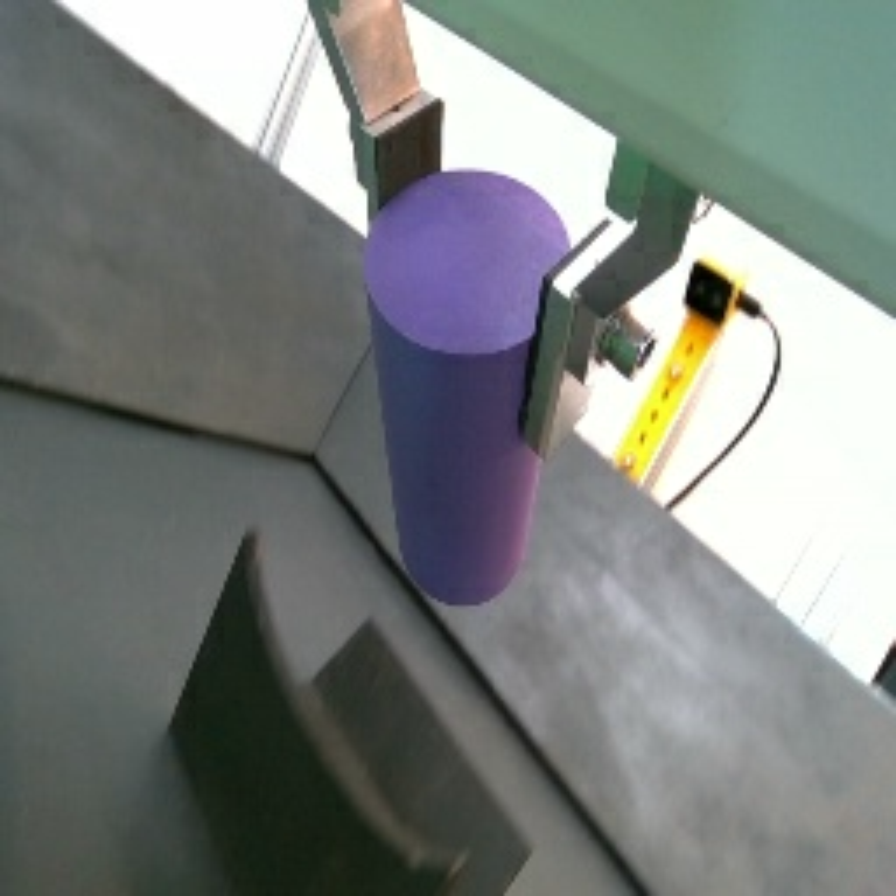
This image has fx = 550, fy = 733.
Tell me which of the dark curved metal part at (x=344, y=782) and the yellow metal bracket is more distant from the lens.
yellow metal bracket
